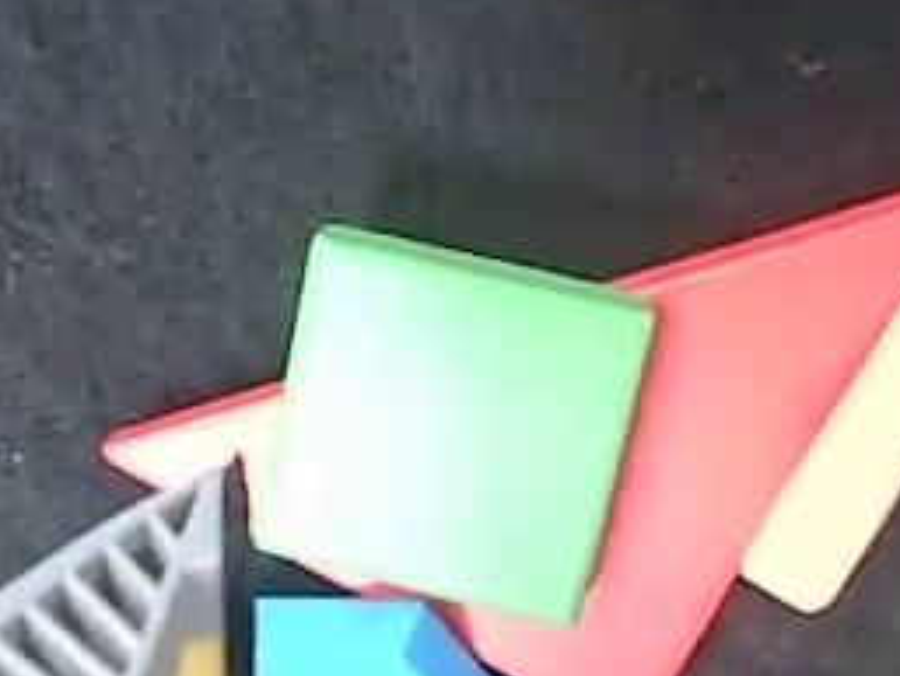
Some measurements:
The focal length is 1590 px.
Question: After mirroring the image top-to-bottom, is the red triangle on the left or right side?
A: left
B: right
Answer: B: right

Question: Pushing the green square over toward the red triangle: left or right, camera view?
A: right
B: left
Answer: A: right

